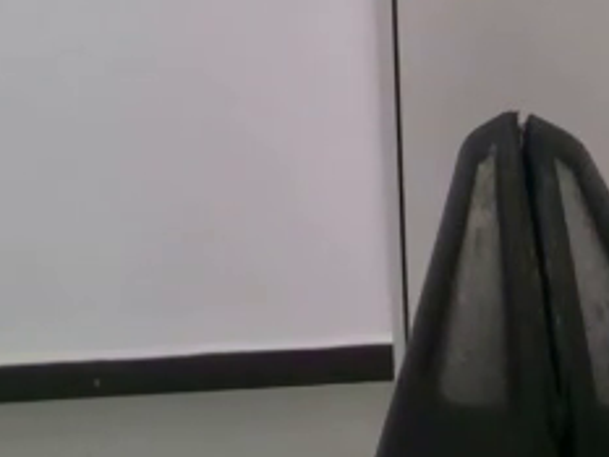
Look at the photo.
The distance between the camera and the spot at pixel (50, 155) comes out to 0.962 m.
Between the spot at pixel (516, 24) and the spot at pixel (24, 246), the one lying at greater depth is the spot at pixel (24, 246).
The spot at pixel (393, 116) sits 0.533 m from the camera.
In this photo, of the spot at pixel (179, 314) and the spot at pixel (314, 129), the more distant one is the spot at pixel (179, 314).
The distance from the camera to the spot at pixel (351, 105) is 0.897 m.
